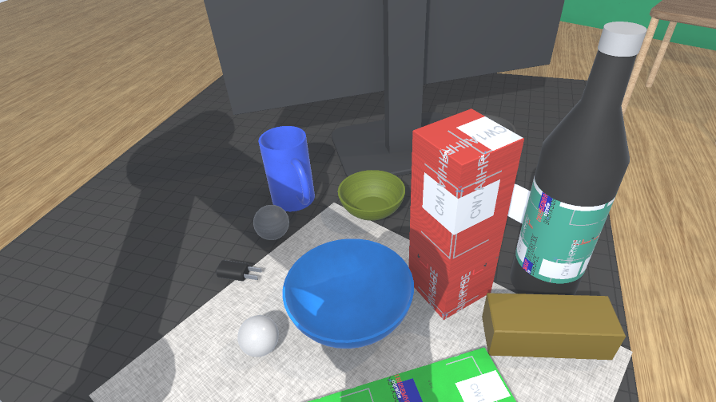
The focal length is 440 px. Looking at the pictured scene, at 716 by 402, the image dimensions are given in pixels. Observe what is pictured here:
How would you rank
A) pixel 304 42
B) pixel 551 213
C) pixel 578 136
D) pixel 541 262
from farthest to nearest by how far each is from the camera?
pixel 304 42 → pixel 541 262 → pixel 551 213 → pixel 578 136

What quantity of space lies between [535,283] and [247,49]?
480mm

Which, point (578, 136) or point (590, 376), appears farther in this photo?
point (590, 376)

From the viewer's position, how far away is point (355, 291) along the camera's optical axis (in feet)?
1.76

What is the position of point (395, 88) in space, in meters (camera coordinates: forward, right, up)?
(0.680, 0.058, 0.173)

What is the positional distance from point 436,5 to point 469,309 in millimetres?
429

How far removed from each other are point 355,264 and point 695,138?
1934 millimetres

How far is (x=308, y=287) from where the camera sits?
0.53 m

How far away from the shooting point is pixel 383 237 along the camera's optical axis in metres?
0.61

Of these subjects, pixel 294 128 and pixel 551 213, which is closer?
pixel 551 213

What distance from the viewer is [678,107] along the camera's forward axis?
2039 millimetres

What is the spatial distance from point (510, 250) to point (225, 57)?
466 mm

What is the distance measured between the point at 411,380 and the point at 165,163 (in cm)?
57.5

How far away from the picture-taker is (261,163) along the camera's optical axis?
76.9cm

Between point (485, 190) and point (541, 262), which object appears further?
point (541, 262)

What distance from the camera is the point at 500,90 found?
931 mm

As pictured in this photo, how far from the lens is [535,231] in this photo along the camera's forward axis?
1.520 feet

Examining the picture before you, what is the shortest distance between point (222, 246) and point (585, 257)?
451 mm

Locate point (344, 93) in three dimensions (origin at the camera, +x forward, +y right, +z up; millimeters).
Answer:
(694, -22, 168)

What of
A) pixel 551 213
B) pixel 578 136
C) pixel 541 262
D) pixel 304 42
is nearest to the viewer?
pixel 578 136

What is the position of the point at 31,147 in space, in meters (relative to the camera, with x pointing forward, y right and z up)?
(2.069, -1.519, 0.251)

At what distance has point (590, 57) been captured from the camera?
8.253ft

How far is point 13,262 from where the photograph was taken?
614 millimetres
